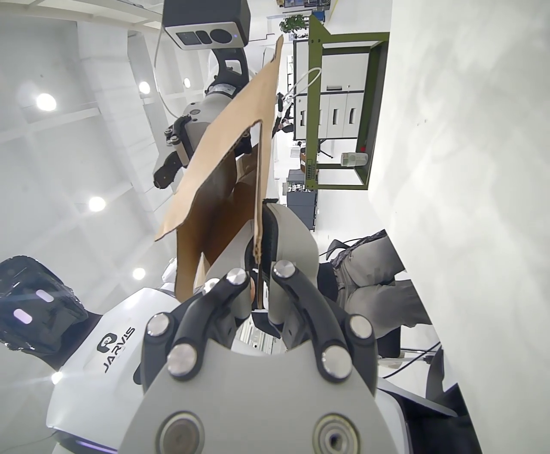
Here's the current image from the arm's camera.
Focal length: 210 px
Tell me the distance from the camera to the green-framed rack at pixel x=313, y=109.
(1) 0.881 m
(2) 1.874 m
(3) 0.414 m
(1) 0.881 m

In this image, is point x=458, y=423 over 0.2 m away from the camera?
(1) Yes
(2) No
(1) Yes

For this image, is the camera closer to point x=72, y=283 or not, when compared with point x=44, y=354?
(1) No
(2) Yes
(1) No

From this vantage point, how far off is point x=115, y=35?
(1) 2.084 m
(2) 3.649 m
(2) 3.649 m

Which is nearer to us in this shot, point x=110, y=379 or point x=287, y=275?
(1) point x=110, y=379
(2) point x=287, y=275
(2) point x=287, y=275

